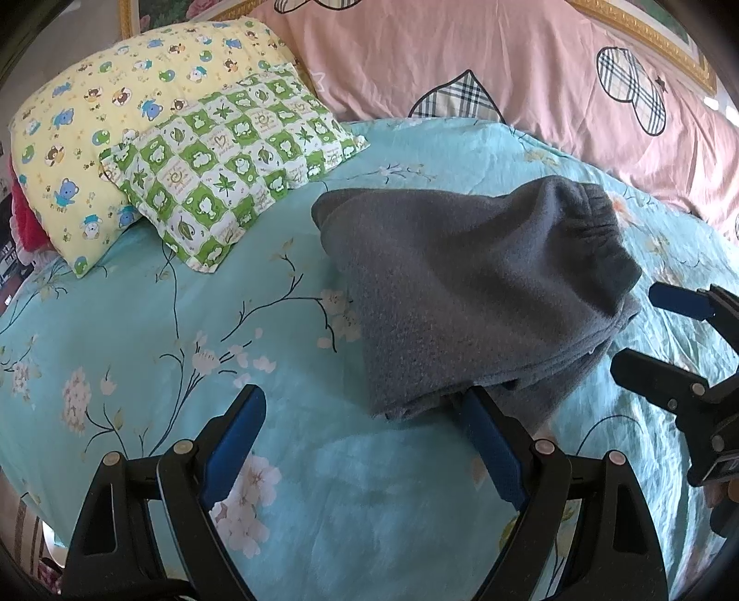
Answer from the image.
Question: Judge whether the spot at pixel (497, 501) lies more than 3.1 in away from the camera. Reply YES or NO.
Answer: YES

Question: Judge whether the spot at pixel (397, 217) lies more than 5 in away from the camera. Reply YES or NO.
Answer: YES

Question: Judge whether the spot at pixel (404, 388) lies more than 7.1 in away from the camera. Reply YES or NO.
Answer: NO

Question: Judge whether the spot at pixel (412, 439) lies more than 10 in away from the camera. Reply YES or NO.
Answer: NO

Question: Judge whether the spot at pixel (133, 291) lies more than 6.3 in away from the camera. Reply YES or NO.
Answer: YES

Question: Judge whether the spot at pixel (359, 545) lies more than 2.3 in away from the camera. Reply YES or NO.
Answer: YES

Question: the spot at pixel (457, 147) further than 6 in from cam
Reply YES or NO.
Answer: YES

